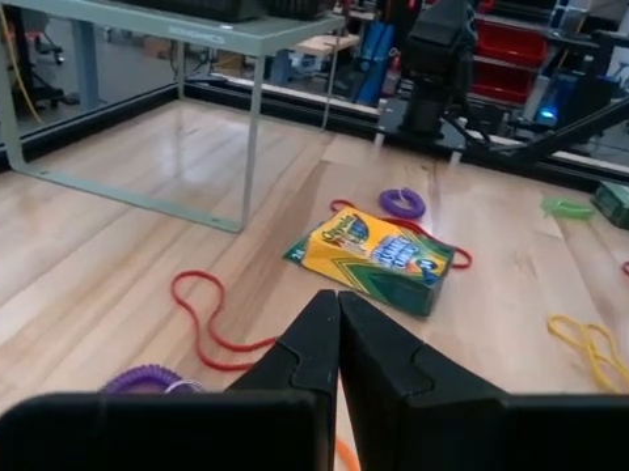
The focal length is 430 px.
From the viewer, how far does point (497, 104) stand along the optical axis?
3567mm

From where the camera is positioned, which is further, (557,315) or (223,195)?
(223,195)

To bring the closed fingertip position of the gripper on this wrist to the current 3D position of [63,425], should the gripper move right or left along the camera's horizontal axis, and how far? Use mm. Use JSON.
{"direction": "left", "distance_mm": 27}

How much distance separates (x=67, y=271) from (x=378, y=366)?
27.3 centimetres

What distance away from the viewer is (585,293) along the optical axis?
0.363 metres

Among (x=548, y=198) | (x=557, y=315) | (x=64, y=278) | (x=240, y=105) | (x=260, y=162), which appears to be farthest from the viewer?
(x=240, y=105)

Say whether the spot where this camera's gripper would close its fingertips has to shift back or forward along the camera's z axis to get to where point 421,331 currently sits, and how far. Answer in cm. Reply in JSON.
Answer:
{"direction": "forward", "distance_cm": 17.8}

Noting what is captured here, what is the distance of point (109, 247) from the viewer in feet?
1.006

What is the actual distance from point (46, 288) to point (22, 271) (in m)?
0.025

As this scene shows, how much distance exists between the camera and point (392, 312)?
11.79 inches

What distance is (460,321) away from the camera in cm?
30.5

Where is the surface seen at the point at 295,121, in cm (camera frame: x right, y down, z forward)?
(-2.8, -17.0, 63.1)

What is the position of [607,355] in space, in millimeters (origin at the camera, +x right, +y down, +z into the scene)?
(205, 84, 301)

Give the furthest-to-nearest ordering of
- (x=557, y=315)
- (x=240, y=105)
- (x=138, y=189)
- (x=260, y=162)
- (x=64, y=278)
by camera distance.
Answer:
(x=240, y=105) → (x=260, y=162) → (x=138, y=189) → (x=557, y=315) → (x=64, y=278)

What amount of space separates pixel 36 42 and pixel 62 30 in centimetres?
27.7

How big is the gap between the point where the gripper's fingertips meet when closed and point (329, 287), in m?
0.202

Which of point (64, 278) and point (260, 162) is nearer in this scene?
point (64, 278)

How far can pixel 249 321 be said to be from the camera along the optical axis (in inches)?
10.56

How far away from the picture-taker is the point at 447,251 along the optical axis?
1.100 ft

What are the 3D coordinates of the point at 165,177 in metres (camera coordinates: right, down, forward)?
(-0.147, -0.058, 0.415)

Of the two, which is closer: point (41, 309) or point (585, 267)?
point (41, 309)

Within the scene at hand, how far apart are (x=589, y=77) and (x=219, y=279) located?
11.902 ft

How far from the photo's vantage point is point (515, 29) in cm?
329.5

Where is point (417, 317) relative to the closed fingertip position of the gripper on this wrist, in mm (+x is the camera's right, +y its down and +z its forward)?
(66, 37, 190)

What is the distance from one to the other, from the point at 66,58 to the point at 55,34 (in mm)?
157

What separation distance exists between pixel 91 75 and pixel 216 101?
2.321 metres

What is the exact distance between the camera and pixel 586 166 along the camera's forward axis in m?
0.609
